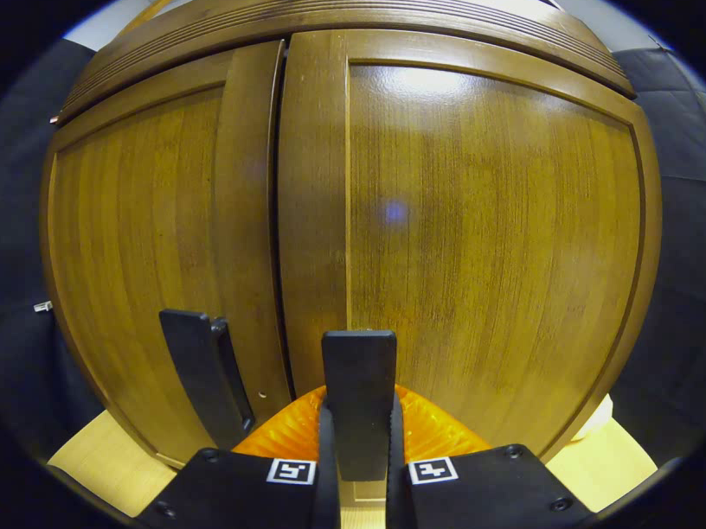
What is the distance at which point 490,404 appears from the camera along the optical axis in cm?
15.0

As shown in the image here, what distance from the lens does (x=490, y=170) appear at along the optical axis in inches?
4.62

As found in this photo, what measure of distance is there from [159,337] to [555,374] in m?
0.279

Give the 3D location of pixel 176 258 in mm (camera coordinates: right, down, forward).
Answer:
(-103, -4, 138)

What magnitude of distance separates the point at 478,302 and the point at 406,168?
0.085 meters

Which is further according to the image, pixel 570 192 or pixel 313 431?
pixel 570 192

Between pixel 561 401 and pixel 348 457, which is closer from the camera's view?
pixel 348 457

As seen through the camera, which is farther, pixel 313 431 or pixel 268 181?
pixel 268 181

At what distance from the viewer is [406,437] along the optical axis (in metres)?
0.079

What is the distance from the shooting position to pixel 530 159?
11.4 cm

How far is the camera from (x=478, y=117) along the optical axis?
0.111 meters

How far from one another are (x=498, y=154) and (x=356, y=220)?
0.082m

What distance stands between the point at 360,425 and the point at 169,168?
0.183 meters

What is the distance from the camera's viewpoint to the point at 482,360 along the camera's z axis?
14.2 cm

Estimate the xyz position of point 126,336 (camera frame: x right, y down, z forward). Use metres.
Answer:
(-0.177, 0.064, 0.156)

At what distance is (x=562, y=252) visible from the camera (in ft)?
0.407

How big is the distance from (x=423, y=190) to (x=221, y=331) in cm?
12.8

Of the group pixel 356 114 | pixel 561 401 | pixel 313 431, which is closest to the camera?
pixel 313 431

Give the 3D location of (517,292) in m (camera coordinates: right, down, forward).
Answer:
(0.089, 0.017, 0.131)

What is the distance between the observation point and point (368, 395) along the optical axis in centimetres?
10.2

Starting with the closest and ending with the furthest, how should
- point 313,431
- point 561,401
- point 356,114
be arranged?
point 313,431
point 356,114
point 561,401

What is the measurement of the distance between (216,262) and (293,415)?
0.310ft

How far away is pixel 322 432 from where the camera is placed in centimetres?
8.6
